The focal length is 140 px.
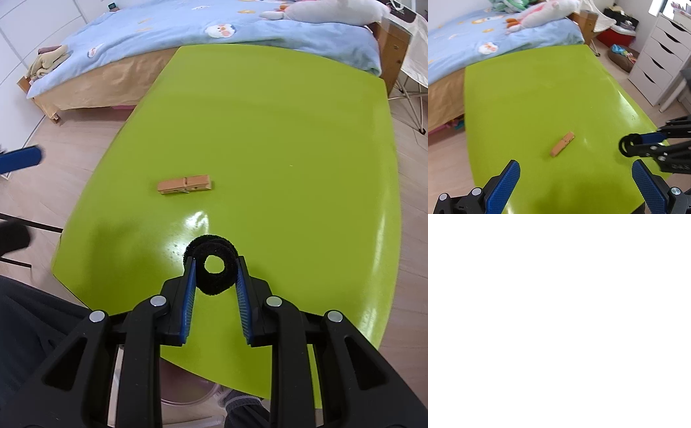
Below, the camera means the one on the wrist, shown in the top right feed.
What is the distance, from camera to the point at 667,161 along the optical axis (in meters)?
0.109

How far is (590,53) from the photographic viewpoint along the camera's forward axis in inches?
20.96

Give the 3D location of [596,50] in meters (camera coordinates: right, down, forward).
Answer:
(0.367, -0.607, 1.352)

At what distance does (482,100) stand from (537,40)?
328 mm

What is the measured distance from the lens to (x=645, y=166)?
8.3 centimetres

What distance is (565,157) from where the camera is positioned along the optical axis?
0.817 feet

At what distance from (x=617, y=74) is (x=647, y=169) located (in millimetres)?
1247

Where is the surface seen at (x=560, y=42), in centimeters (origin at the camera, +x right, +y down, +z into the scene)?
(-0.2, -27.5, 54.9)

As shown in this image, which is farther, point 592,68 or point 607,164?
point 592,68

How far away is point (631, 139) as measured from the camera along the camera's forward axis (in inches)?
7.56

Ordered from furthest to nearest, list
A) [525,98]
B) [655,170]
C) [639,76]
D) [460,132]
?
[639,76] → [460,132] → [525,98] → [655,170]

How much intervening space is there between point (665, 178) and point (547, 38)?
0.624 meters

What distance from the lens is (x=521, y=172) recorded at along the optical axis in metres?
0.221

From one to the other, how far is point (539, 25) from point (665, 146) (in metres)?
0.643

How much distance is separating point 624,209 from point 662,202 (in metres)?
0.198

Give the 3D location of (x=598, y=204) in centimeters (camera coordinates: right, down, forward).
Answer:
(6.4, 16.8, 19.1)

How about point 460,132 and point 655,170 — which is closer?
point 655,170

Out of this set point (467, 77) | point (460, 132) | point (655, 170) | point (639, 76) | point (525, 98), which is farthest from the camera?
point (639, 76)

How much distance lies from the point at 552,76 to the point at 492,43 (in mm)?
318

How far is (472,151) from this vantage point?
0.240 m

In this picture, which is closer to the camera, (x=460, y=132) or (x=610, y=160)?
(x=610, y=160)

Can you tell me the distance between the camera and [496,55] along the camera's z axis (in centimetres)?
46.0

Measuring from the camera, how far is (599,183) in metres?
0.217
